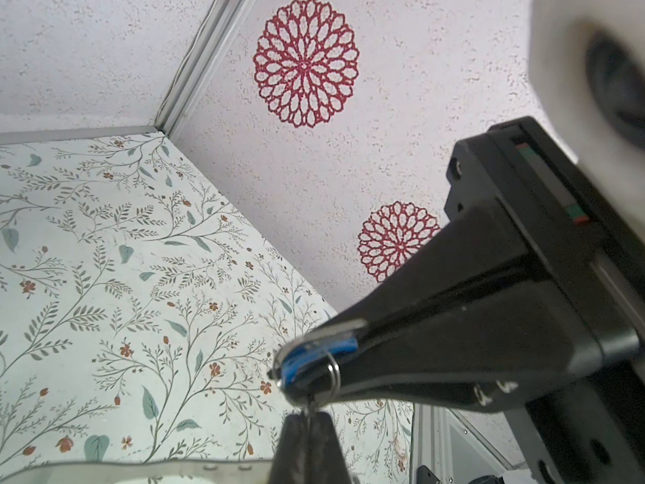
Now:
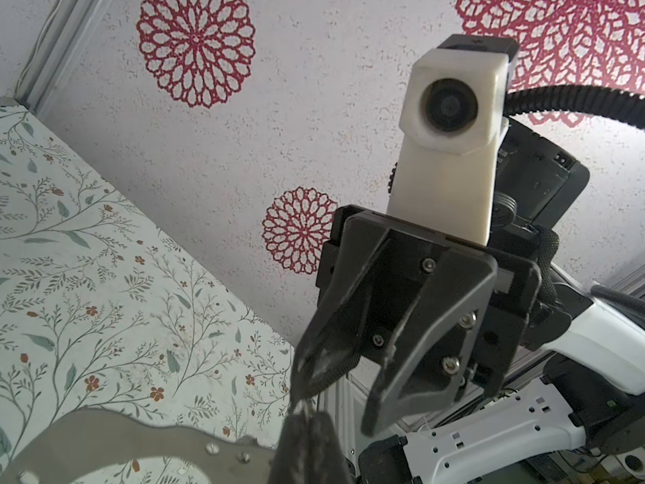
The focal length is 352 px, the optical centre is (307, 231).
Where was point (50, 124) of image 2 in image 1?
[180, 146]
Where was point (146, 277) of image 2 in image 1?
[255, 281]
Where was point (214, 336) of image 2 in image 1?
hidden
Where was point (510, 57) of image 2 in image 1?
moved
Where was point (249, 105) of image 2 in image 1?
[350, 123]
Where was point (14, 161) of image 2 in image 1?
[156, 177]
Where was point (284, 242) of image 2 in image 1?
[379, 255]
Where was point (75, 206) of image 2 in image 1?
[199, 215]
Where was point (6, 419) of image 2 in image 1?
[154, 388]
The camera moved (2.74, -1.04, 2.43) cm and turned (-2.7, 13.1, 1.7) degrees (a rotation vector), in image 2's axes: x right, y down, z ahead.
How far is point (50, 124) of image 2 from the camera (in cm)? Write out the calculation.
In image 1: (180, 146)
Lens distortion: small, but non-square pixels can throw off triangulation
Depth ≈ 68.0 cm
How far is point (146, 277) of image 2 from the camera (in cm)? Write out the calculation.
In image 1: (255, 281)
Lens distortion: small
With the camera's turn undone = (255, 281) rotated by (2.7, -13.1, -1.7) degrees = (170, 270)
Shift in x = 170 − 146 = 24 px
Pixels from centre = 170 − 307 = -137 px
Depth = (focal length × move right − pixels from centre × move ahead) ÷ shift = (352 × 2.74 − (-137) × 2.43) ÷ 24 = (964.48 − (-332.91)) ÷ 24 = 1297.39 ÷ 24 = 54.1 cm
